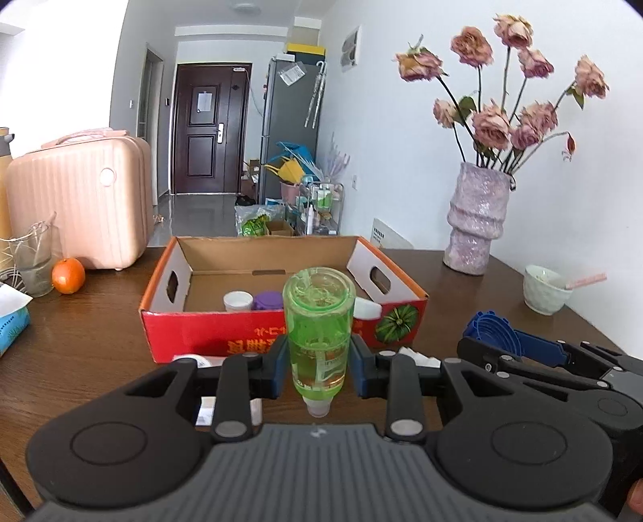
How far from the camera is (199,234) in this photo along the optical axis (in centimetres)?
289.2

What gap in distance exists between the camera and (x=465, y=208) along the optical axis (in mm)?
580

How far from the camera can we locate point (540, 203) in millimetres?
611

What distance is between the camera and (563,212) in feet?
1.77

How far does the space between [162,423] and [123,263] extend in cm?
50.3

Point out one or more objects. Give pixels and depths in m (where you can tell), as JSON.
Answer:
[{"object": "table", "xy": [80, 353], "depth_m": 0.268}, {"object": "red box", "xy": [281, 317]}]

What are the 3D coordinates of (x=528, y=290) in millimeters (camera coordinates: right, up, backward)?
(415, -45, -496)

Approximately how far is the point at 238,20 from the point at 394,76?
3285 mm

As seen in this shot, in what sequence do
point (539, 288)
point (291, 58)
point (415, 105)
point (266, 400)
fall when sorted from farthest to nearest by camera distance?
1. point (291, 58)
2. point (415, 105)
3. point (539, 288)
4. point (266, 400)

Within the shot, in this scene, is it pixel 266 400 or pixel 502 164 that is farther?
pixel 502 164

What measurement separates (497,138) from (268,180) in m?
2.79

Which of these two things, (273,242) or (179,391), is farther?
(273,242)

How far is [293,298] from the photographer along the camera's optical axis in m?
0.11

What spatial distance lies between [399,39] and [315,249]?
4.679 feet

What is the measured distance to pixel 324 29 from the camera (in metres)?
2.59

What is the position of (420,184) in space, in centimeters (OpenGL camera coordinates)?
(42.9, 35.5, -120.9)

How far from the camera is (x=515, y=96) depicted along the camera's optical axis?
627 millimetres

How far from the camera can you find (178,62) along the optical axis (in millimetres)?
3403
